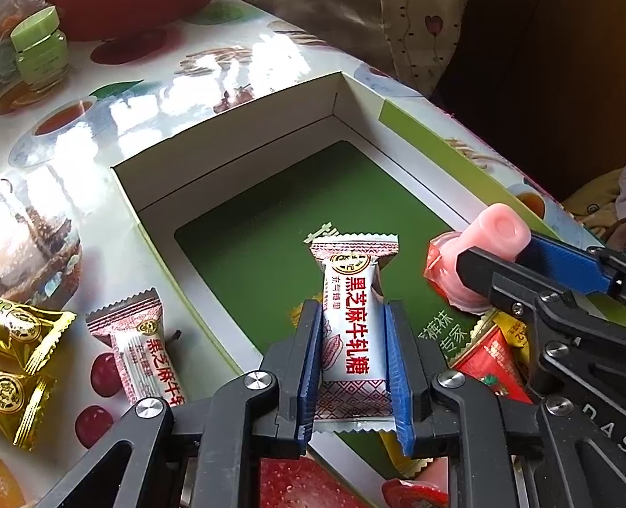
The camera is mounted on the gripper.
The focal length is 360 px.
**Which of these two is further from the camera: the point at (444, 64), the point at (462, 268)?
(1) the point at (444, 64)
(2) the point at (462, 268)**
1

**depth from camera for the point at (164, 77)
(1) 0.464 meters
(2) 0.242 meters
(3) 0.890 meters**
2

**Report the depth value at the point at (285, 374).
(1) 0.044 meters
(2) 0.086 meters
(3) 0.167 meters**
2

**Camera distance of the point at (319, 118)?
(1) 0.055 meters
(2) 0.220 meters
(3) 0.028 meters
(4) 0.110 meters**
2

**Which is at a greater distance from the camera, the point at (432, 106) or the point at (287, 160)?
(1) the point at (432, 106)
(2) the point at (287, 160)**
1

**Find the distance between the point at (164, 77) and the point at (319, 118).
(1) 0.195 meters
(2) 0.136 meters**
2

